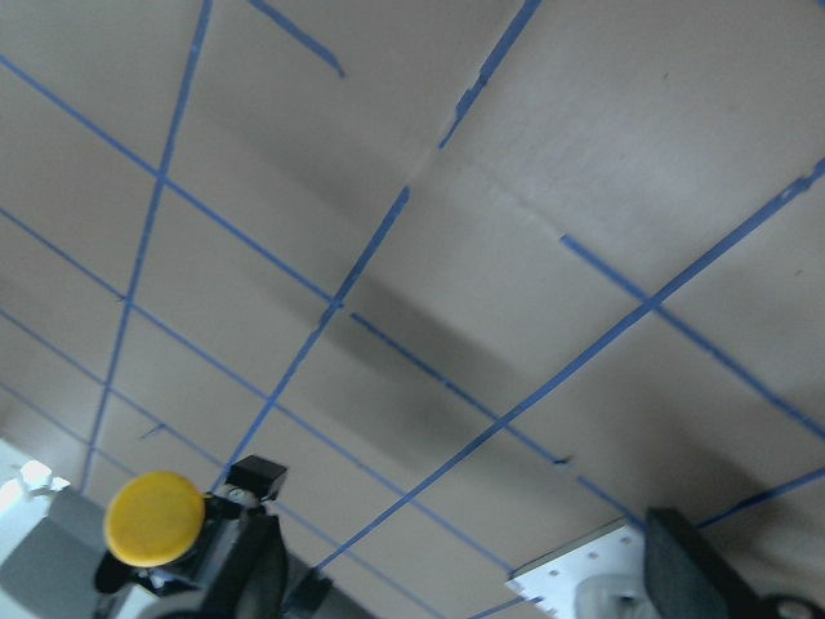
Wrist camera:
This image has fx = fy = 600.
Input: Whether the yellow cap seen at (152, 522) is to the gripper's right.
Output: no
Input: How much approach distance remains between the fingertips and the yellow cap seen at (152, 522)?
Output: In the pointing direction, the distance still to close between the jaws and the yellow cap seen at (152, 522) is 184 millimeters.
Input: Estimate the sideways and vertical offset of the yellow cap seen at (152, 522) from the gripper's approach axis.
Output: To center the yellow cap seen at (152, 522) on the tool axis, the gripper moves 167 millimeters to the left and 84 millimeters down.
